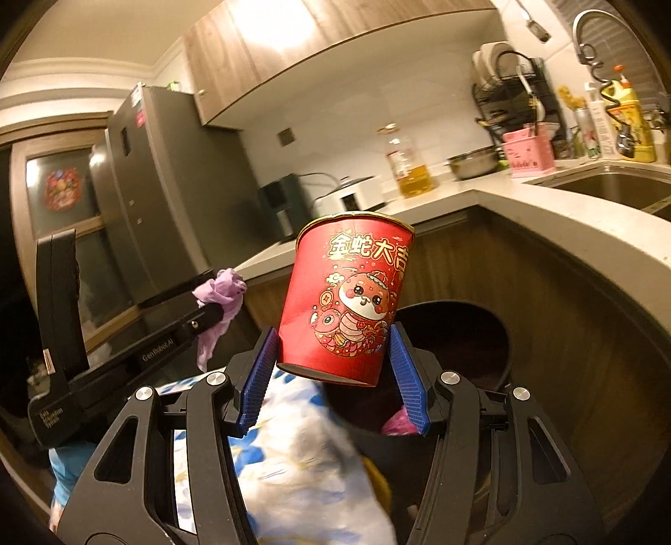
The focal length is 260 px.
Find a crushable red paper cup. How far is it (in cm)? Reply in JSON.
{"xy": [341, 303], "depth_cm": 11.3}
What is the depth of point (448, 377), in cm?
7.4
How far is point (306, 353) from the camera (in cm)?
10.8
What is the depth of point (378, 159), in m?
1.214
